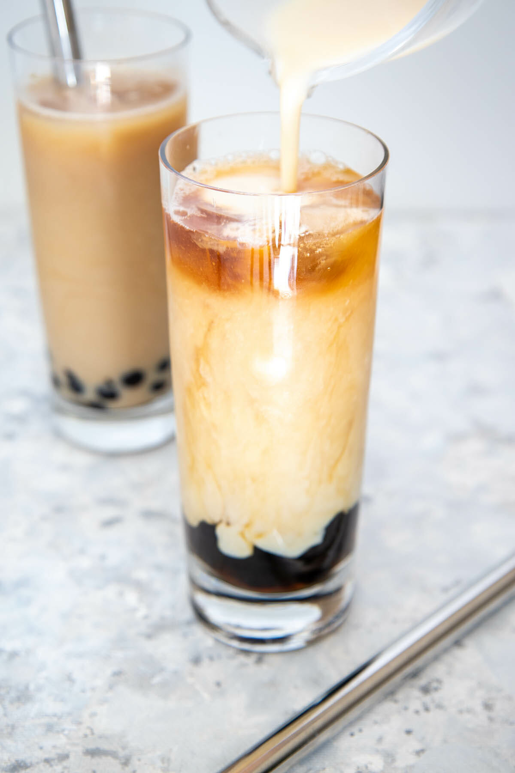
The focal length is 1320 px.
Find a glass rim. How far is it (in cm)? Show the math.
Location: (280, 193)
Edges: (159, 152), (389, 157)
Apparent size = sqrt((389 - 159)^2 + (157 - 152)^2) = 230 px
True size ≈ 6.6 cm
Distance = focal length * true size / apparent size = 1320 * 6.6 / 230 = 37.9 cm
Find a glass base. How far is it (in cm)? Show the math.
Location: (269, 610)
Edges: (194, 610), (346, 610)
Apparent size = 346 - 194 = 152 px
True size ≈ 5.0 cm
Distance = focal length * true size / apparent size = 1320 * 5.0 / 152 = 43.4 cm
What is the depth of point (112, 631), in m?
0.435
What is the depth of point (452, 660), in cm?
42.5
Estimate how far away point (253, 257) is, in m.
0.361
